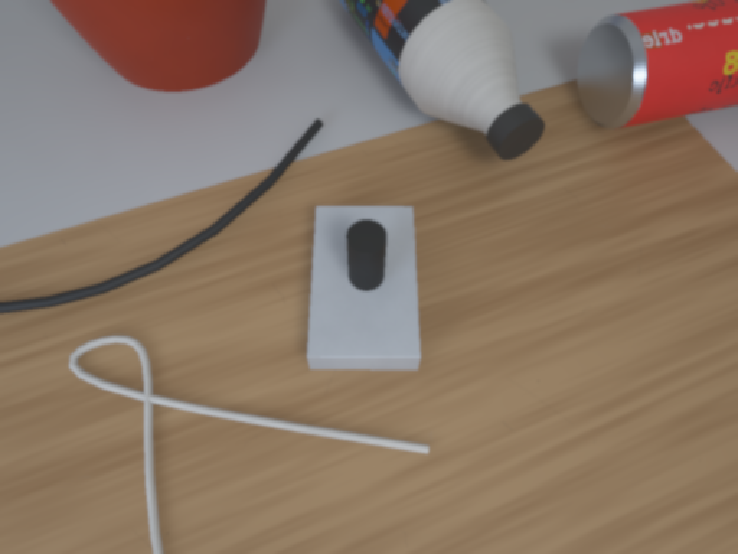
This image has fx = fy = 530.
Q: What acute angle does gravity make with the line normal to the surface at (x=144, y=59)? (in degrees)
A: 75
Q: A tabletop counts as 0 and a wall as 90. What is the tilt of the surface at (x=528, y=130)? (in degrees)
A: 90
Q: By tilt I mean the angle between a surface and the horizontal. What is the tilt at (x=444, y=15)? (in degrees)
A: 19
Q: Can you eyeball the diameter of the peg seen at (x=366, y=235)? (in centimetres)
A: 1.9
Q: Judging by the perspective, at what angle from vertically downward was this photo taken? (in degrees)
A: 29
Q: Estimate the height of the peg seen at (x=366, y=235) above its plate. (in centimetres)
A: 3.6
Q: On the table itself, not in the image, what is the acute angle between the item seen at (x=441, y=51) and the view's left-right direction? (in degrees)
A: 64
